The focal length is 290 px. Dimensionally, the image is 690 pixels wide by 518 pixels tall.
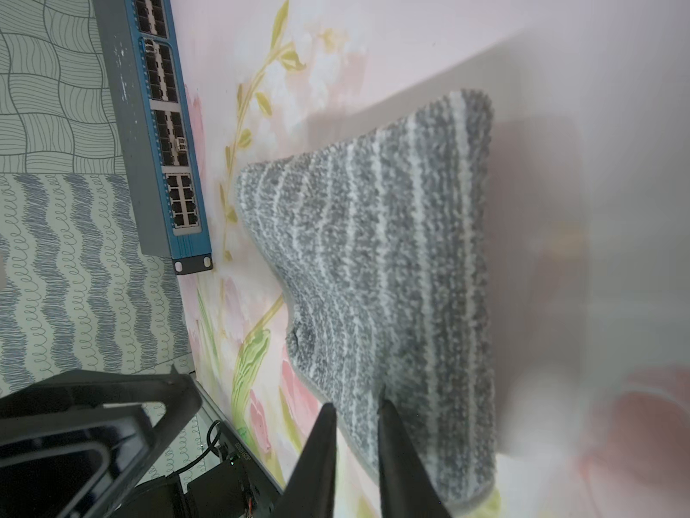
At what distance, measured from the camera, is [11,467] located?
10.2 cm

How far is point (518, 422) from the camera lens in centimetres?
10.6

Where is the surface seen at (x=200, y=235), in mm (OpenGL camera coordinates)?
(-175, 27, -360)

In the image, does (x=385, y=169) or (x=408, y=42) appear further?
(x=408, y=42)

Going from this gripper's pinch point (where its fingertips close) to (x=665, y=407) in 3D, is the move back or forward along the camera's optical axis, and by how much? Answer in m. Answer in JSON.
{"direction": "back", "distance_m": 0.021}

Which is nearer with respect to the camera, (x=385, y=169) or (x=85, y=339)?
(x=385, y=169)

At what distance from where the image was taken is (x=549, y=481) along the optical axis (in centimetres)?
10.0

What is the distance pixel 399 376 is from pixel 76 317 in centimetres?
65.6

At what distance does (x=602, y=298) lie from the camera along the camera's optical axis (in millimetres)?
81

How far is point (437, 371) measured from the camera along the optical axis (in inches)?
3.71

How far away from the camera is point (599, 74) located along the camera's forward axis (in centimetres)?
7.4

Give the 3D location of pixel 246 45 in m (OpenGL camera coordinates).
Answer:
(-0.075, 0.152, -0.222)

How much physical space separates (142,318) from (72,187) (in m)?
0.247

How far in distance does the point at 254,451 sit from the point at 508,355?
1.159 ft

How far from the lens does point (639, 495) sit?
82mm

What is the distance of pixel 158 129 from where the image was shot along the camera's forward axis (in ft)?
1.087

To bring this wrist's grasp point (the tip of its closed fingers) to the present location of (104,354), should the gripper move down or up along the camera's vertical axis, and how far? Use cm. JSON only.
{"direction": "down", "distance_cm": 11.6}

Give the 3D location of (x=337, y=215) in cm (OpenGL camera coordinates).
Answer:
(-0.2, 1.5, -10.3)

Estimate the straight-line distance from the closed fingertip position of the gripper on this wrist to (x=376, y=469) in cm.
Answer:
3.1

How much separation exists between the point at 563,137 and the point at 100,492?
187 mm

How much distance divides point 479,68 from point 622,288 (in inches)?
3.00

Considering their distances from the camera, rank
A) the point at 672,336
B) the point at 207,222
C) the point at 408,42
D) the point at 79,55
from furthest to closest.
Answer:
the point at 79,55 → the point at 207,222 → the point at 408,42 → the point at 672,336

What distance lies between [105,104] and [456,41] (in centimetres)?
68.0

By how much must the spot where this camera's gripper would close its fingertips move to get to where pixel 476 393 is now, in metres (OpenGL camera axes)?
(0.039, 0.009, 0.002)

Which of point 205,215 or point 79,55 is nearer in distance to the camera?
point 205,215

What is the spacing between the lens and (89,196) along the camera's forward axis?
0.533 metres

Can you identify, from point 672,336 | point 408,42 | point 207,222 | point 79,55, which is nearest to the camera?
point 672,336
